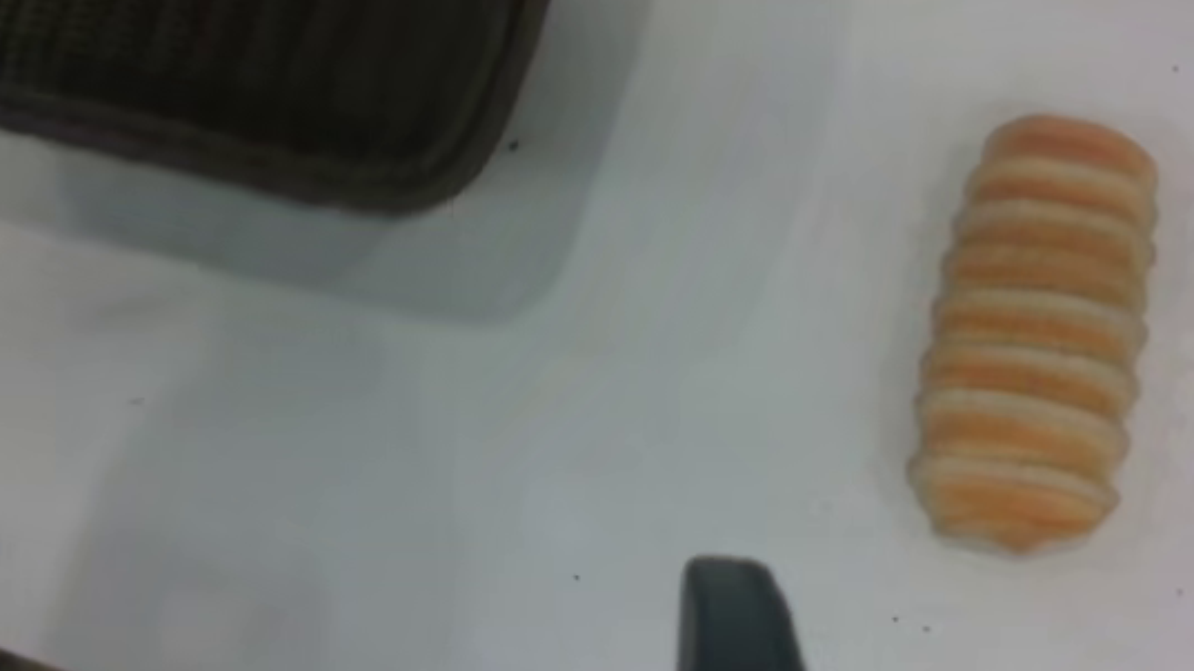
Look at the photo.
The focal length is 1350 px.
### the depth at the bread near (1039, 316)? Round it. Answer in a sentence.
Seen from the camera, the bread near (1039, 316) lies at a depth of 0.43 m.

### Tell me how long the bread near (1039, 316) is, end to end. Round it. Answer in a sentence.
From one end to the other, the bread near (1039, 316) is roughly 0.14 m.

